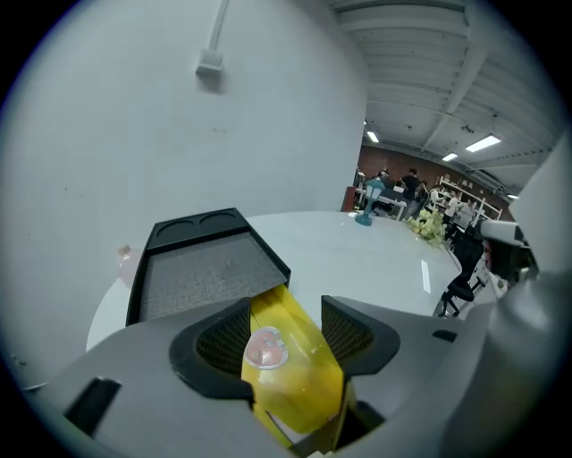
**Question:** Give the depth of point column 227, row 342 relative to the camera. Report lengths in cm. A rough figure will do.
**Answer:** approximately 6 centimeters

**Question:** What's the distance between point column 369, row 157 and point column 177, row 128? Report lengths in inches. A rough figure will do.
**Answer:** approximately 236 inches

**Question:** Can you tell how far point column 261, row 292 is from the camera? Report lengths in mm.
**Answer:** approximately 161 millimeters

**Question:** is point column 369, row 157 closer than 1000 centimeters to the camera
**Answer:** yes

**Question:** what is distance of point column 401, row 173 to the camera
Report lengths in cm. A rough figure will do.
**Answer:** approximately 377 centimeters

